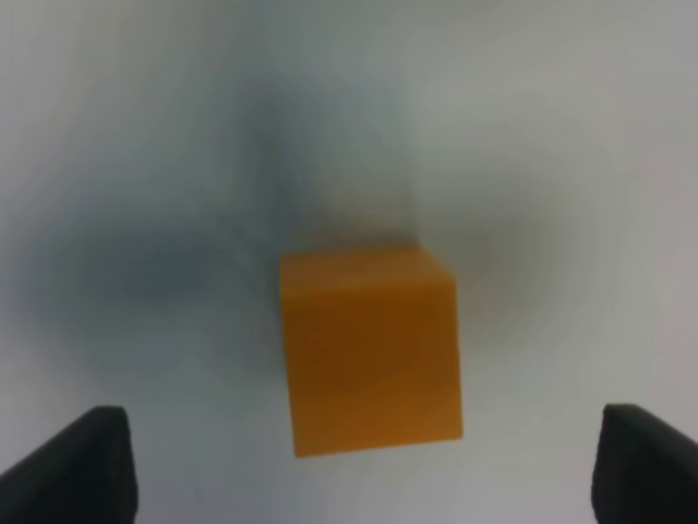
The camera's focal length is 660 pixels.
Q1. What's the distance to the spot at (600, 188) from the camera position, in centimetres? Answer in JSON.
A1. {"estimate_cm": 19.1}

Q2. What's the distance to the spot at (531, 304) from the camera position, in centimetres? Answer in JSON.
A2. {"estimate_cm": 19.6}

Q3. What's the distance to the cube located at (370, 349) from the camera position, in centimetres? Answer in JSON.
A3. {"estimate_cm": 15.8}

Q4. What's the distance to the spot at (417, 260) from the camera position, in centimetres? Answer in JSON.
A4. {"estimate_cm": 17.7}

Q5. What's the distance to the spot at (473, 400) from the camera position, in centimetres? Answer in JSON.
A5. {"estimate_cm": 20.1}

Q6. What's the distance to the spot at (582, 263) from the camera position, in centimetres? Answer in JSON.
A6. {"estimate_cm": 19.6}

